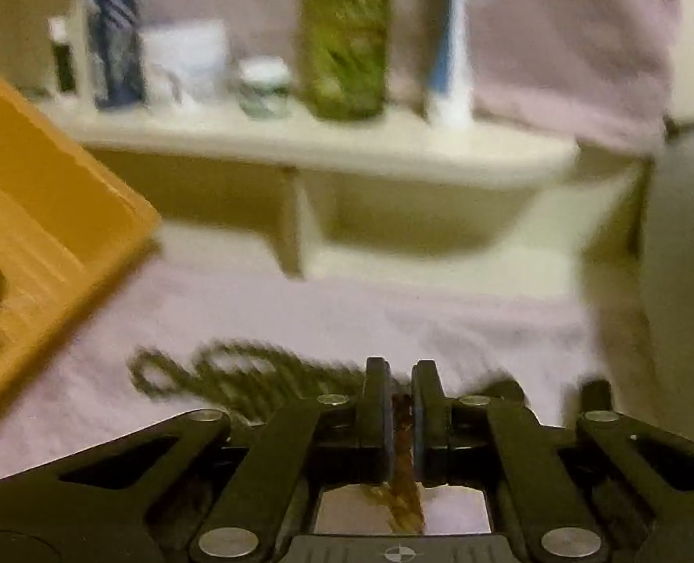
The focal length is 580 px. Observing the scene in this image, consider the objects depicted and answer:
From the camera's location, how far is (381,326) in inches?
13.56

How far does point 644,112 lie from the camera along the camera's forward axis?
334 mm

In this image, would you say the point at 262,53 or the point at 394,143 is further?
the point at 262,53

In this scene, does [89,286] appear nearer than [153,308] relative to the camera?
Yes

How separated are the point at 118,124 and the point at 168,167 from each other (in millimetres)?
94

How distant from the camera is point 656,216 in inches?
12.86

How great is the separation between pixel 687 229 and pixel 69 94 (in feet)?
1.479

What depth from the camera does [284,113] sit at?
37.6cm

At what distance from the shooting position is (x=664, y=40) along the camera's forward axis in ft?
1.003

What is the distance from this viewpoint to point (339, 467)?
0.089 metres

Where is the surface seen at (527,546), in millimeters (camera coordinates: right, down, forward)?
(19, 29, 56)

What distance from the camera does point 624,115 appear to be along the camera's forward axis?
1.110ft

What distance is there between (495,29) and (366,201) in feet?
0.532

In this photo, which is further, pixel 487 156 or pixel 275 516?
pixel 487 156

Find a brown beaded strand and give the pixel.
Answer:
(402,497)

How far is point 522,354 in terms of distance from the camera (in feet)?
1.045

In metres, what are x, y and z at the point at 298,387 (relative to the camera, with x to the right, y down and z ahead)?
(-0.025, 0.054, 0.295)

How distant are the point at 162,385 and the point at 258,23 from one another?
0.813 feet

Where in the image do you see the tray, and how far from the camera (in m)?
(72, 178), 0.373 m
